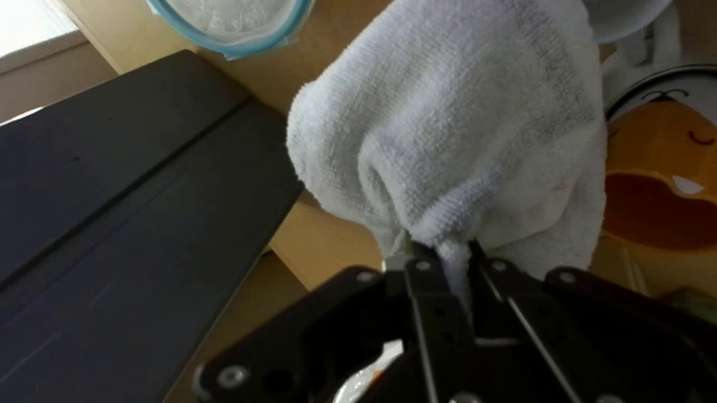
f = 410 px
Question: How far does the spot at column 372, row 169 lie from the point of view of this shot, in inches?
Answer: Maybe 5.5 in.

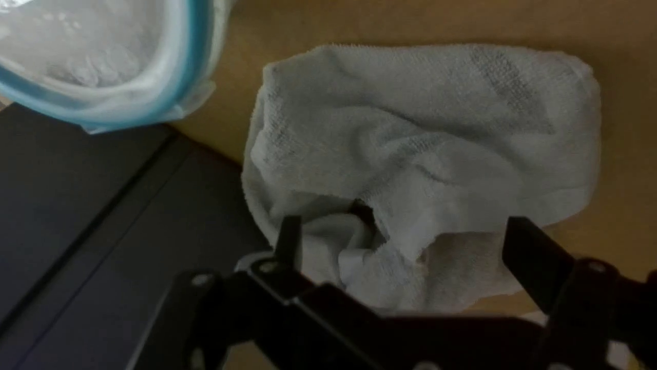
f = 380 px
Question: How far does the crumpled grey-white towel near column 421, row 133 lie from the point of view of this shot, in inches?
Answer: Maybe 7.1 in.

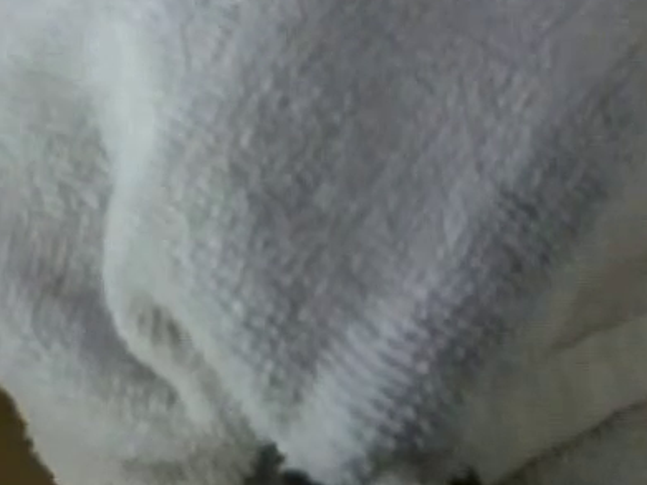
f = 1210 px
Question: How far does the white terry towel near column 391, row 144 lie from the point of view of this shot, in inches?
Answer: Maybe 5.4 in.

